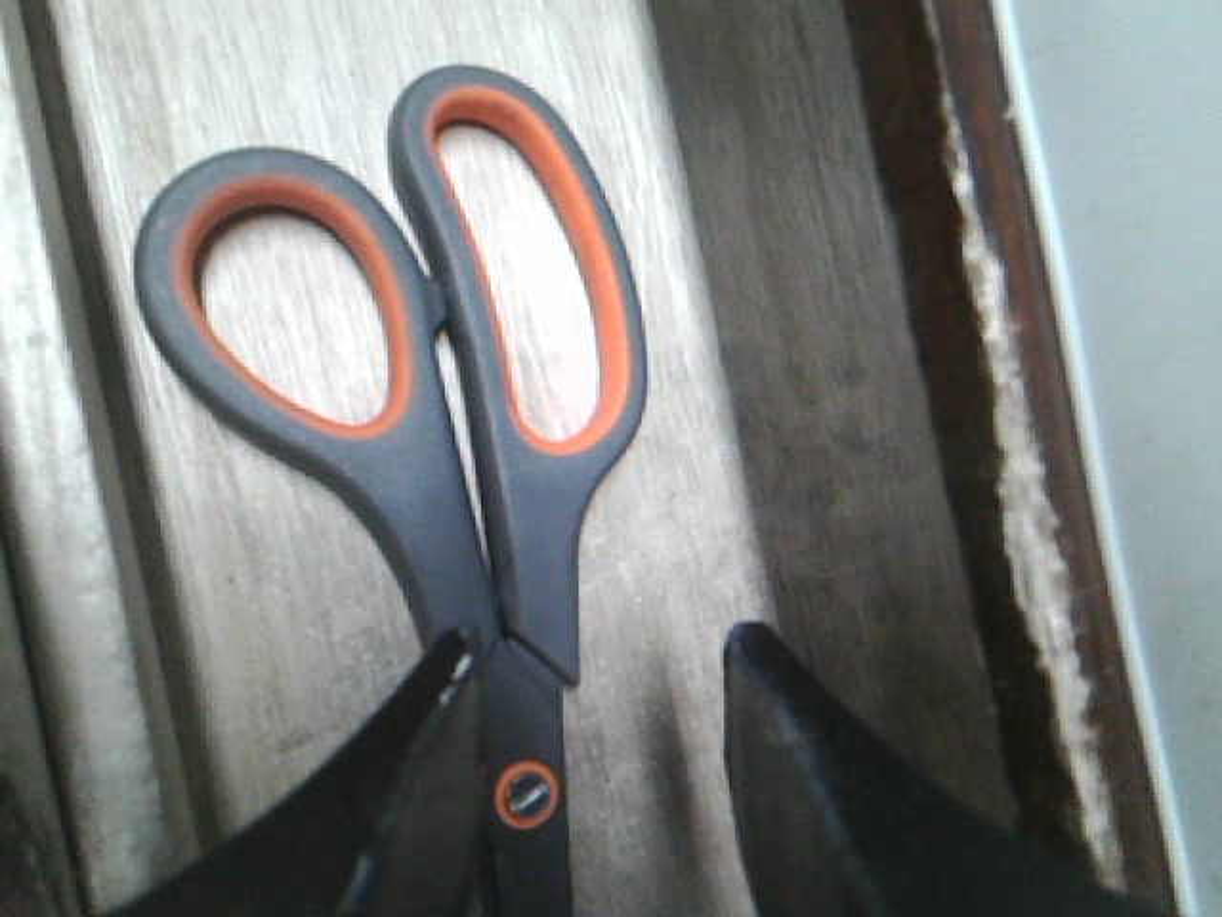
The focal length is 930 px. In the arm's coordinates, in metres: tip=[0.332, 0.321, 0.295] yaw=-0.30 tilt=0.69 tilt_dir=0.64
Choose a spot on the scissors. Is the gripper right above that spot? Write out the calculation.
Scissors: pixel (392, 467)
Spot straight below the gripper: (530, 679)
Gap right in the picture: about -0.022 m
Gap up in the picture: about 0.032 m
Picture right, in the arm's axes = (cos(yaw), sin(yaw)) = (cos(-0.30), sin(-0.30)) = (0.955, -0.296)
Picture up, in the arm's axes = (-sin(yaw), cos(yaw)) = (0.296, 0.955)
Move = gap right * picture right + gap up * picture up = -0.022 * (0.955, -0.296) + 0.032 * (0.296, 0.955) = (-0.012, 0.037) m
New position = tip + move = (0.332, 0.321) + (-0.012, 0.037) = (0.320, 0.358) m
Length of the move = sqrt((-0.012)^2 + 0.037^2) = 0.039 m
Lined up (within 0.02 m)? 0.039 >= 0.02, so no
